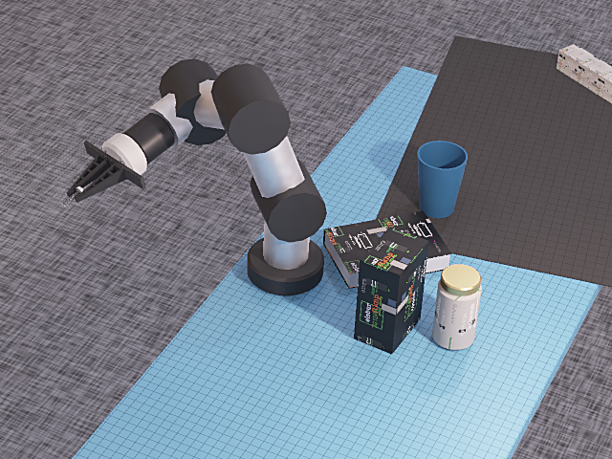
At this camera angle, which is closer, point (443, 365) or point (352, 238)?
point (443, 365)

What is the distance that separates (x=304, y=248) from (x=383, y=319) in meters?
0.193

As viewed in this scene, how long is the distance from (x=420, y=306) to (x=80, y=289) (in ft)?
3.881

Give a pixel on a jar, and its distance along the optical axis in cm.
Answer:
[457,307], 224.4 cm

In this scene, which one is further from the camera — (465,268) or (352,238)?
(352,238)

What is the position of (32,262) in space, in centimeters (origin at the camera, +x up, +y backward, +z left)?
(-7.2, -338.1, 59.5)

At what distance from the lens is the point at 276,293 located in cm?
237.8

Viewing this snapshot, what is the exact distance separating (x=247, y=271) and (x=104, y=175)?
0.306 meters

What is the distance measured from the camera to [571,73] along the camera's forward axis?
2.909 meters

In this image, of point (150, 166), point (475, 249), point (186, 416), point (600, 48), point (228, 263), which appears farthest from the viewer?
point (600, 48)

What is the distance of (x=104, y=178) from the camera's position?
2.233 m

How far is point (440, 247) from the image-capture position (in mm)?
2444

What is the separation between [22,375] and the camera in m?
3.100

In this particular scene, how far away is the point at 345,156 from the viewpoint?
8.814ft

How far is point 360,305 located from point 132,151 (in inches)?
15.71

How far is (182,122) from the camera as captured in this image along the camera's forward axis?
227.0 cm

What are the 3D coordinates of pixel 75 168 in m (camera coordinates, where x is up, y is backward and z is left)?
(0.143, -3.662, 0.545)

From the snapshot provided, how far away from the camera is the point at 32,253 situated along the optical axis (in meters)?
3.404
